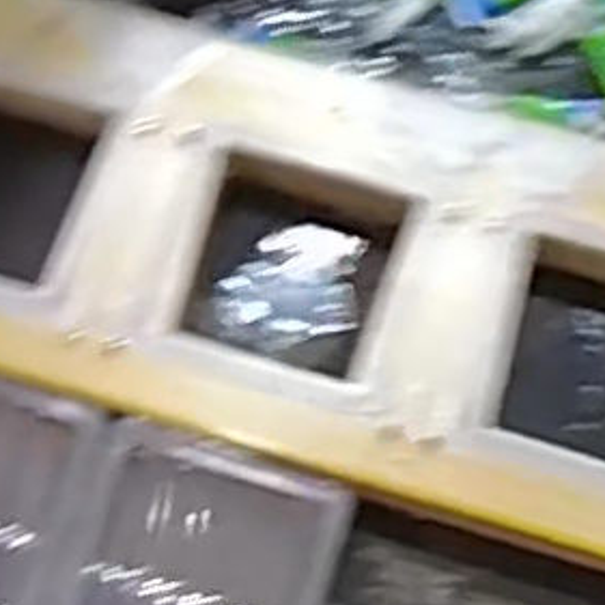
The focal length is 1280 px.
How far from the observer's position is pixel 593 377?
562 mm

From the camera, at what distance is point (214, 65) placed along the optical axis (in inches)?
22.26

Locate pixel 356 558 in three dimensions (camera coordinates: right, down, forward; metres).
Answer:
(0.023, 0.109, 0.538)

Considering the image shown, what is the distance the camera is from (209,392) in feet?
1.72

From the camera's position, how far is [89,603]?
1.669 ft

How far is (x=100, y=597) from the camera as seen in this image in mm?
509

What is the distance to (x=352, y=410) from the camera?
519 millimetres

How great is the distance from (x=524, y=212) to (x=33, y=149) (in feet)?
0.71

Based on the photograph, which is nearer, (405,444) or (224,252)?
(405,444)

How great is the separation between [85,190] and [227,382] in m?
0.10

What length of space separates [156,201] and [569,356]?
0.19 metres

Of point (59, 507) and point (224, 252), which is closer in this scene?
point (59, 507)

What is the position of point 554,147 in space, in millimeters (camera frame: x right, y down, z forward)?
(107, -65, 553)

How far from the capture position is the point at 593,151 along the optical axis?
1.814 ft

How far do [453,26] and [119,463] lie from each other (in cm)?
25.7

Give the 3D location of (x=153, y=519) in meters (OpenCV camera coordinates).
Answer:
(-0.061, 0.089, 0.516)

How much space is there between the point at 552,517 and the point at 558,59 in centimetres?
21.8

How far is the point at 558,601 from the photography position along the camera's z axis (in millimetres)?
536

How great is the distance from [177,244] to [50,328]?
0.06m

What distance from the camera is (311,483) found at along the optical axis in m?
0.52

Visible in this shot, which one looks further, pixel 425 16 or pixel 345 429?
pixel 425 16
